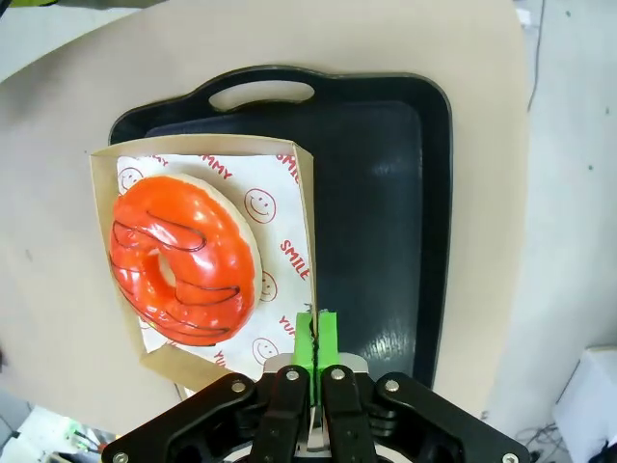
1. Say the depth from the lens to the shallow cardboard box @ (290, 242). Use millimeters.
Around 157 mm.
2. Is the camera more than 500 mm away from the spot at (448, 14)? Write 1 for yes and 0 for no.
0
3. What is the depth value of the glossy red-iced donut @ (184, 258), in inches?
Around 5.7 in.
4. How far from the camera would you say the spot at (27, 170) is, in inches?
Around 12.6 in.
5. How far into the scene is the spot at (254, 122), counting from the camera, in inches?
Around 10.8 in.
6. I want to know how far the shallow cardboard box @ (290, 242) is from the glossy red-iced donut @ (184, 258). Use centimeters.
Around 4.8 cm.
